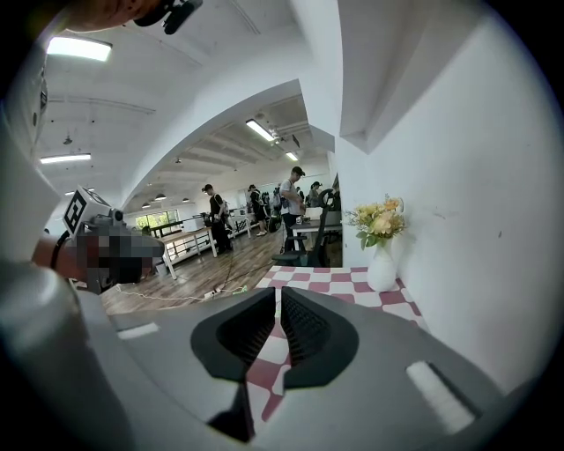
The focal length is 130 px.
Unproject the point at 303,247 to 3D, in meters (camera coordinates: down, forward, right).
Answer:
(0.293, 1.671, 0.277)

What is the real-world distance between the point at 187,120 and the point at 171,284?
2646 millimetres

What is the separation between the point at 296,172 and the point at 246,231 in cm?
360.0

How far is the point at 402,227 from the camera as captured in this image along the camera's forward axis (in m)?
0.304

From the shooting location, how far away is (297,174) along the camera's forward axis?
2.152m

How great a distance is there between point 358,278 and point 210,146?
486.9cm

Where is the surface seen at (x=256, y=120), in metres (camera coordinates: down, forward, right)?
(-2.445, 2.642, -0.586)

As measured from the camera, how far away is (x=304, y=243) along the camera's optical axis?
6.008 ft

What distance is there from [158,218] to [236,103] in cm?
561.9

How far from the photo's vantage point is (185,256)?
117.34 inches

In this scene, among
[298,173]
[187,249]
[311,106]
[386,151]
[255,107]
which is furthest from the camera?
[187,249]

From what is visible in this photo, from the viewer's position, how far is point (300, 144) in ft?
13.950

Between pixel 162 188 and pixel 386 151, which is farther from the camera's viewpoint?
pixel 162 188

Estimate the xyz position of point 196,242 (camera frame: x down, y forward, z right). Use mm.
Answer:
(492, 3180, -2254)

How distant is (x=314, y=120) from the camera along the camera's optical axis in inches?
30.43

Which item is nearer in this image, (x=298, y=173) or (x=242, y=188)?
(x=298, y=173)

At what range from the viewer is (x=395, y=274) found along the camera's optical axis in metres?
0.364

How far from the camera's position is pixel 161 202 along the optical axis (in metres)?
4.600

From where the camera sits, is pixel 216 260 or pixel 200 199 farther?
pixel 200 199

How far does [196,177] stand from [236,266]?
4349mm

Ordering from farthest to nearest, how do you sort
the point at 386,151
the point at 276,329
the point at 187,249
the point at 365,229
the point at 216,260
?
the point at 187,249
the point at 216,260
the point at 386,151
the point at 365,229
the point at 276,329

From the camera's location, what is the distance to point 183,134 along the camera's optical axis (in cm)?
135.3

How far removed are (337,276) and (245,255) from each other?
8.985 feet
